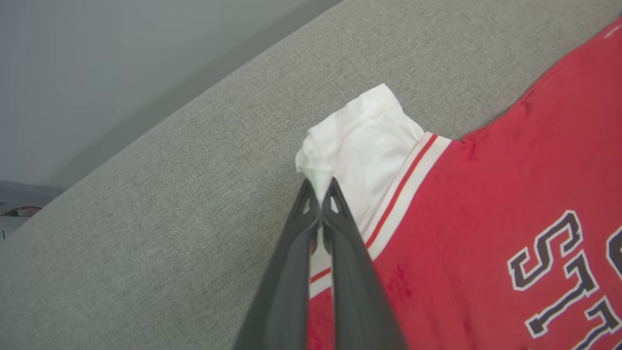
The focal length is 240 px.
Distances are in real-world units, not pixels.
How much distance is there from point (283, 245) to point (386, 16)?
0.247 meters

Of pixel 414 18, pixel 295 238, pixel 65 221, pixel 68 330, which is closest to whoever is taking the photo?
pixel 295 238

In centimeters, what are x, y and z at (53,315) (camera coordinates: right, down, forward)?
(-19.1, 11.1, 16.1)

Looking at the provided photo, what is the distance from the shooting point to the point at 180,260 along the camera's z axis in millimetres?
166

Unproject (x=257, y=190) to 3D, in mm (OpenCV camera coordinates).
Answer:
(-39, 18, 178)

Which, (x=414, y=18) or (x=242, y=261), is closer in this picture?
(x=242, y=261)

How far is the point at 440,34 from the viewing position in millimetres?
214

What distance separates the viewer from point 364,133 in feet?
0.516

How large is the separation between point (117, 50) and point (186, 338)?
35.5 cm

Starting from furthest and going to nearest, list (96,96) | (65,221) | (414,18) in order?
(96,96), (414,18), (65,221)

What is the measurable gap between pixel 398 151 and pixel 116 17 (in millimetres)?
355

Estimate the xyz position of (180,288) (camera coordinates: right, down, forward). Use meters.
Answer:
(-0.090, 0.084, 0.161)

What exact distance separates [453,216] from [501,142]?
71 millimetres

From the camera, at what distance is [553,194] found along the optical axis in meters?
0.167

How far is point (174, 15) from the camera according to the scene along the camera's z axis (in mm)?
309

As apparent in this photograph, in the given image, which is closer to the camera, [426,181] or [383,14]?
[426,181]

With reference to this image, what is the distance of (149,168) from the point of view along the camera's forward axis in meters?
0.193

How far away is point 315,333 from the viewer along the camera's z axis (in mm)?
146

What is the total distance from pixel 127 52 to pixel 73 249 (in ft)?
0.883

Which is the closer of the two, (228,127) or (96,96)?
(228,127)

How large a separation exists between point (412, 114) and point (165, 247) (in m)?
0.214

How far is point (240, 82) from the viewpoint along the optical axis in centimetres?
21.8

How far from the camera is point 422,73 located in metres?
0.201
